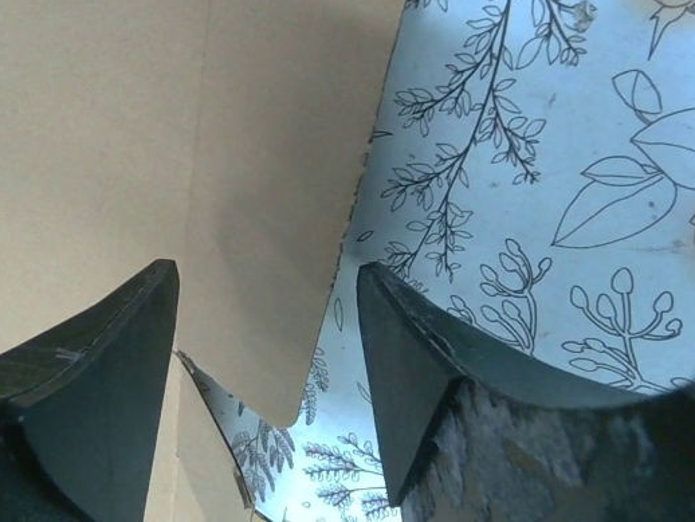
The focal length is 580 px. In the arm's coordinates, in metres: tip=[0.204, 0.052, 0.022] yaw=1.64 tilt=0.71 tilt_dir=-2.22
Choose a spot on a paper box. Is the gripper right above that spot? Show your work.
Paper box: pixel (78, 55)
Spot straight below the gripper: (297, 254)
Offset right in the picture ~ -0.081 m
Offset up in the picture ~ 0.047 m
Picture right, in the arm's axes = (cos(yaw), sin(yaw)) = (cos(1.64), sin(1.64)) = (-0.069, 0.998)
Picture up, in the arm's axes = (-sin(yaw), cos(yaw)) = (-0.998, -0.069)
Move = offset right * picture right + offset up * picture up = -0.081 * (-0.069, 0.998) + 0.047 * (-0.998, -0.069) = (-0.041, -0.084) m
New position = tip + move = (0.204, 0.052) + (-0.041, -0.084) = (0.163, -0.032) m
Distance to move = sqrt((-0.041)**2 + (-0.084)**2) = 0.093 m
Lined up (within 0.02 m)? 0.093 >= 0.02, so no
